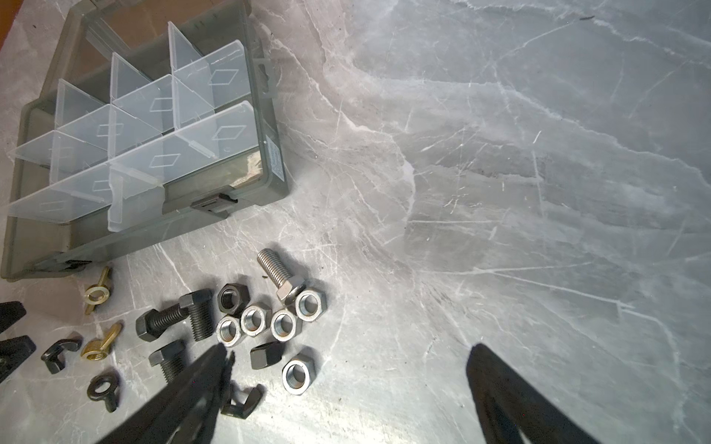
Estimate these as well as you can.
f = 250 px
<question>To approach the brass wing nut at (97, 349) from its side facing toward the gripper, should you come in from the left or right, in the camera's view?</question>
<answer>right</answer>
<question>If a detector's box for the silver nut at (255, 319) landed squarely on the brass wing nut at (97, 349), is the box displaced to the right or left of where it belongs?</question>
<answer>left</answer>
